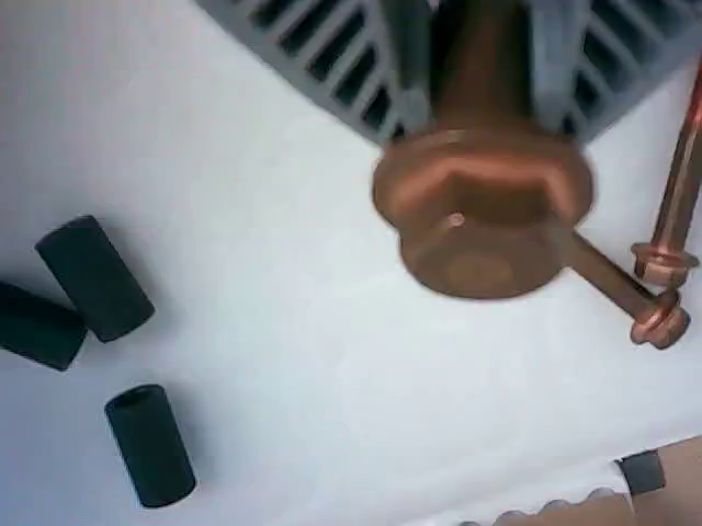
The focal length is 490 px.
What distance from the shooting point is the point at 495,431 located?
0.266m

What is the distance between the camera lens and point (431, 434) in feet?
0.878

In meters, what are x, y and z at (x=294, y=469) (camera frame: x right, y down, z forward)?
(-0.030, 0.111, 0.266)

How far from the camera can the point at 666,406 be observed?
0.265 meters

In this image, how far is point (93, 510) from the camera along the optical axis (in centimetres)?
26.7

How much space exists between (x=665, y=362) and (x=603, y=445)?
5.8 centimetres

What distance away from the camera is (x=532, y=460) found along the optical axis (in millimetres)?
261

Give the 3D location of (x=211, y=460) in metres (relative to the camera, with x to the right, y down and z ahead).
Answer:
(-0.076, 0.107, 0.269)

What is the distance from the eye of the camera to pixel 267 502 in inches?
10.43

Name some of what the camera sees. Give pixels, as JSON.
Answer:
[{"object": "copper bolt", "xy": [482, 207]}]

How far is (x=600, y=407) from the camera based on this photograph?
0.875 feet

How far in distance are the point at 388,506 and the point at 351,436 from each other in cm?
4.0

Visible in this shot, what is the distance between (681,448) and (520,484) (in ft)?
0.285

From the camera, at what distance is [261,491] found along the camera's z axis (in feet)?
0.872

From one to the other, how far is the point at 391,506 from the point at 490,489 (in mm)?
53
